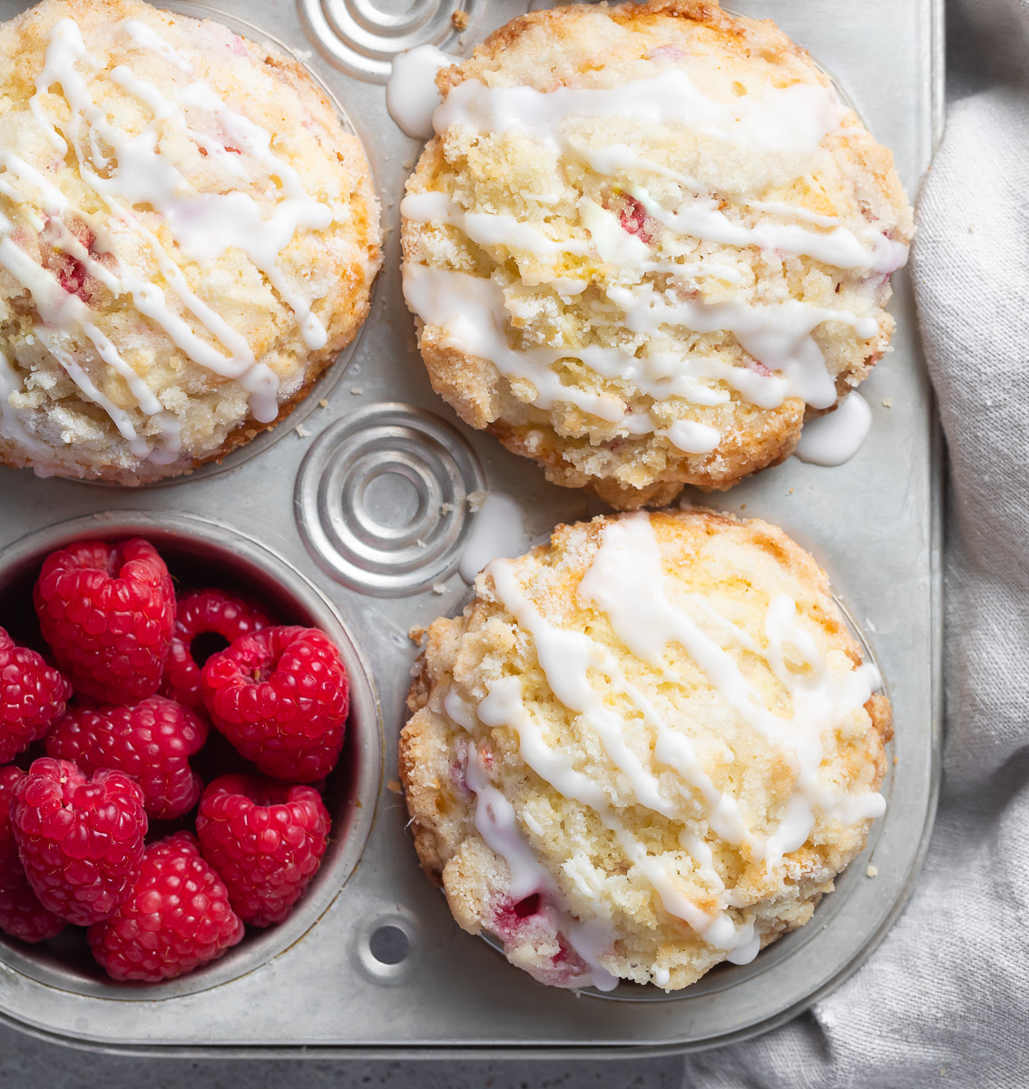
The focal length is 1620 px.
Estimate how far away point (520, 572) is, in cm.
24.4
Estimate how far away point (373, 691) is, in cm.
26.0
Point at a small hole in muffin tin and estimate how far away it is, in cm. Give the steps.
Location: (387, 947)
Edge pixels: (374, 980), (402, 911)
Size in the image = sqrt((402 - 374)**2 + (980 - 911)**2) = 74 px
Actual size ~ 1.2 cm
Distance from the camera = focal length * actual size / size in the image = 1620 * 1.2 / 74 = 26.3 cm
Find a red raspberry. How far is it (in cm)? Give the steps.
Location: (78, 838)
Edge pixels: (61, 761), (96, 920)
Size in the image = sqrt((96 - 61)**2 + (920 - 761)**2) = 163 px
Actual size ~ 2.3 cm
Distance from the camera = focal length * actual size / size in the image = 1620 * 2.3 / 163 = 22.9 cm
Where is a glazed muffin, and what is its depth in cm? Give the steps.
Location: (643, 748)
Edge pixels: (456, 914), (827, 587)
Size in the image = sqrt((827 - 456)**2 + (914 - 587)**2) = 495 px
Actual size ~ 7.2 cm
Distance from the camera = focal length * actual size / size in the image = 1620 * 7.2 / 495 = 23.6 cm
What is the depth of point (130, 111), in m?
0.23
